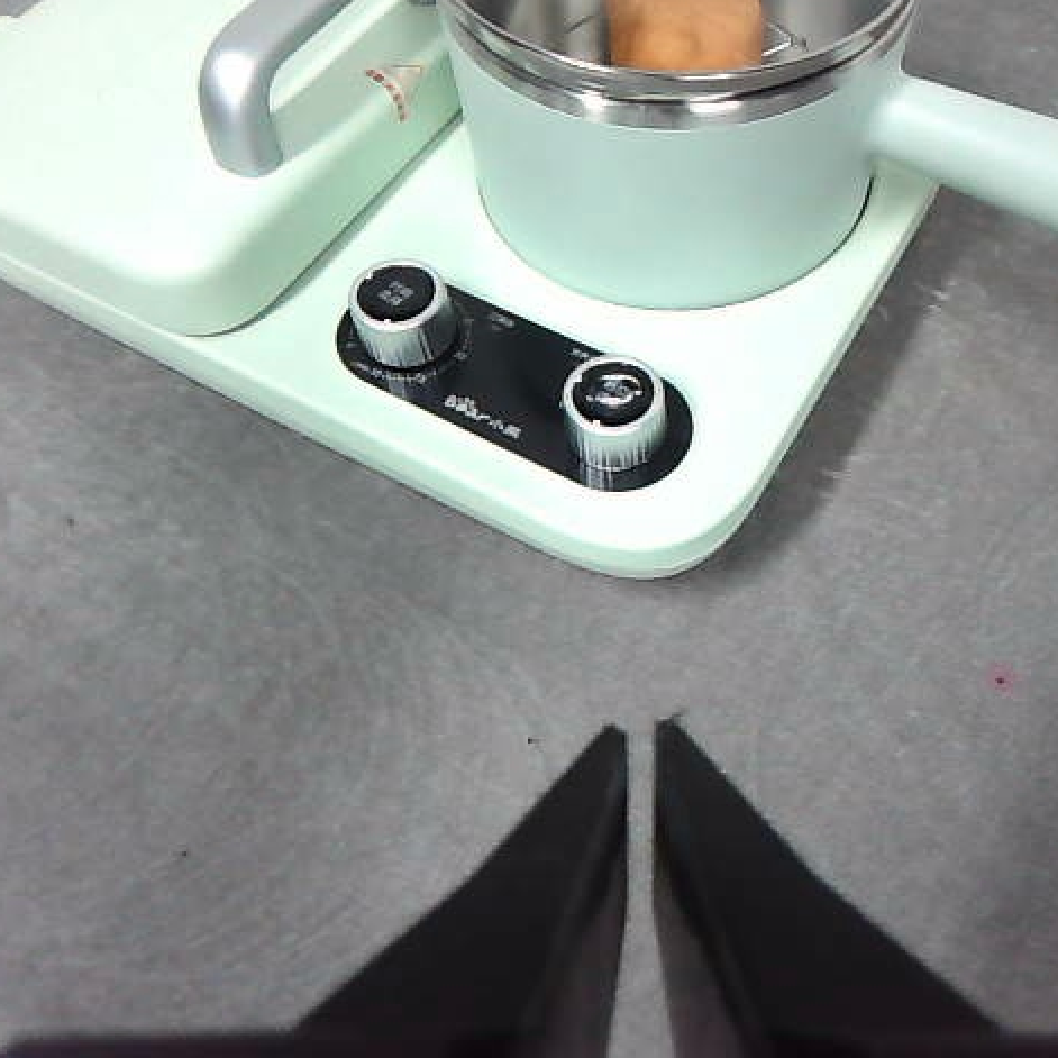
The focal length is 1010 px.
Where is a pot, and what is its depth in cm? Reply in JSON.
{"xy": [659, 192], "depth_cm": 31.8}
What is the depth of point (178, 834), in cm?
32.7
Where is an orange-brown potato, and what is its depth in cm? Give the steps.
Position in the image: (679, 25)
Endpoints: (609, 25), (762, 25)
Size in the image = 762 - 609 = 153 px
Actual size ≈ 5.2 cm
Distance from the camera = focal length * actual size / size in the image = 1010 * 5.2 / 153 = 34.3 cm
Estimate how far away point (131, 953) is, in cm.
30.9
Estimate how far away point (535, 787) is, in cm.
33.2
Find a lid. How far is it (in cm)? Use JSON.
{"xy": [57, 142], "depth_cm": 36.5}
